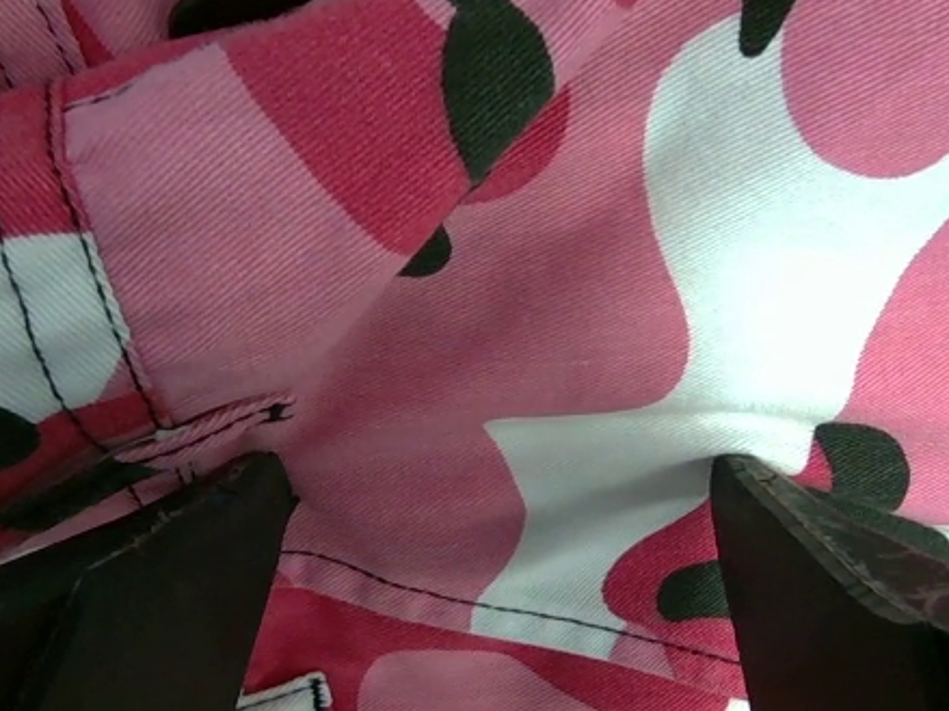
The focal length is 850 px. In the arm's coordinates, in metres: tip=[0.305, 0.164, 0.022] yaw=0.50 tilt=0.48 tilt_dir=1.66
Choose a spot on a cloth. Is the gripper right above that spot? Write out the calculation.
Cloth: pixel (813, 163)
Spot straight below the gripper: (462, 380)
Offset right in the picture ≈ 0.066 m
Offset up in the picture ≈ 0.047 m
Picture right, in the arm's axes = (cos(yaw), sin(yaw)) = (cos(0.50), sin(0.50)) = (0.878, 0.479)
Picture up, in the arm's axes = (-sin(yaw), cos(yaw)) = (-0.479, 0.878)
Move = offset right × picture right + offset up × picture up = 0.066 × (0.878, 0.479) + 0.047 × (-0.479, 0.878) = (0.035, 0.073) m
Target = tip + move = (0.305, 0.164) + (0.035, 0.073) = (0.340, 0.237) m
Distance to move = √(0.035² + 0.073²) = 0.081 m
Lined up (within 0.02 m)? 0.081 ≥ 0.02, so no
